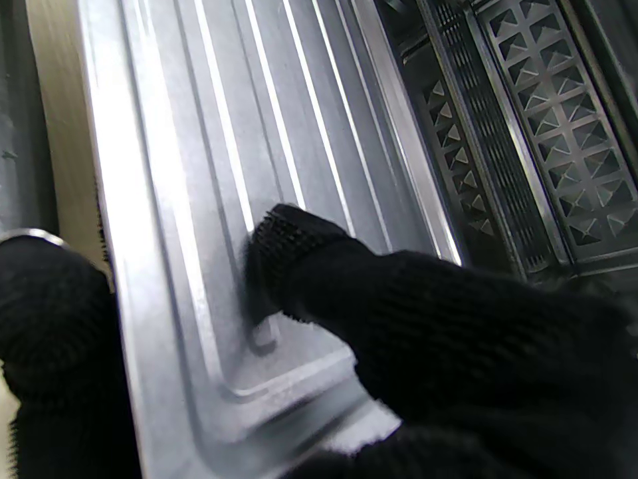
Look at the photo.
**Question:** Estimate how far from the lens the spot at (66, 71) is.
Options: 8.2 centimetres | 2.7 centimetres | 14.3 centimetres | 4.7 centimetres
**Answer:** 14.3 centimetres

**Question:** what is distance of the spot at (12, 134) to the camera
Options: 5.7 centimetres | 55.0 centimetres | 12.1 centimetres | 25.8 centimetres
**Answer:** 12.1 centimetres

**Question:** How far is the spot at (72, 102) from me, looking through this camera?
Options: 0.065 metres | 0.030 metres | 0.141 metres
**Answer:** 0.141 metres

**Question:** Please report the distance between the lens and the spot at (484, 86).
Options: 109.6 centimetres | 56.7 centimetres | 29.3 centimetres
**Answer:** 29.3 centimetres

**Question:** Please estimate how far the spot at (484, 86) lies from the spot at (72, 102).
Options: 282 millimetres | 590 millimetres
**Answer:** 282 millimetres

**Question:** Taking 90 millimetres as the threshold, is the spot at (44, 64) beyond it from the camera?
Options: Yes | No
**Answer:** Yes

